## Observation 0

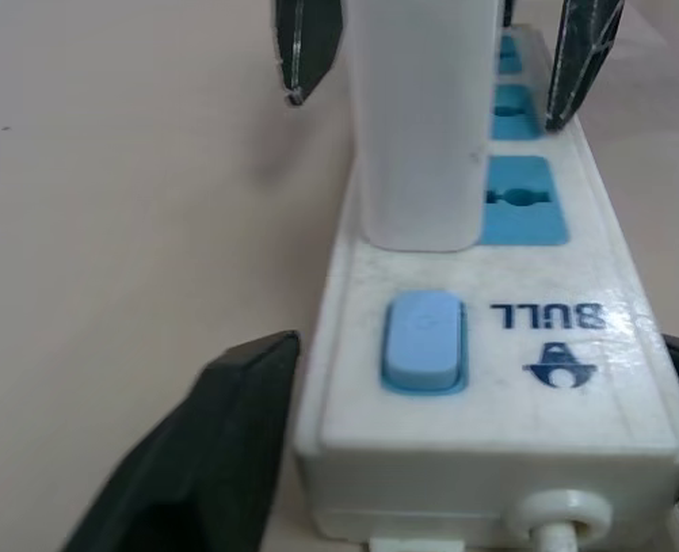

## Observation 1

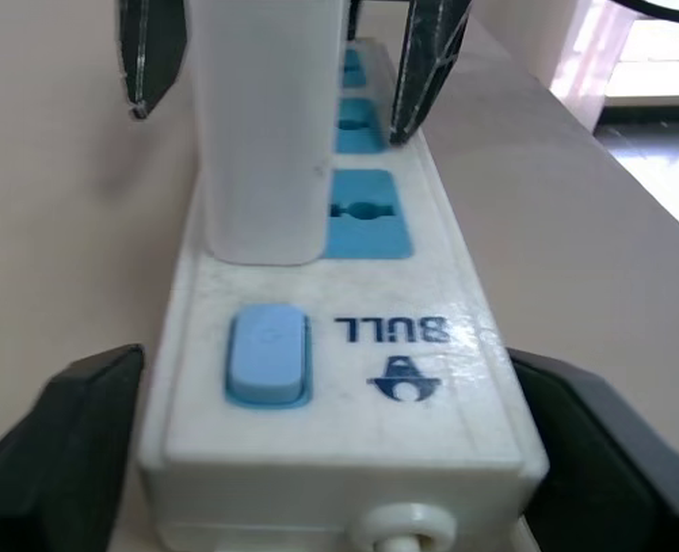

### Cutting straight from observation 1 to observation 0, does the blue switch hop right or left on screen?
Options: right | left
right

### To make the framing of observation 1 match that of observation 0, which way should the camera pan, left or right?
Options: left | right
left

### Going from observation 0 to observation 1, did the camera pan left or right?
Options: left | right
right

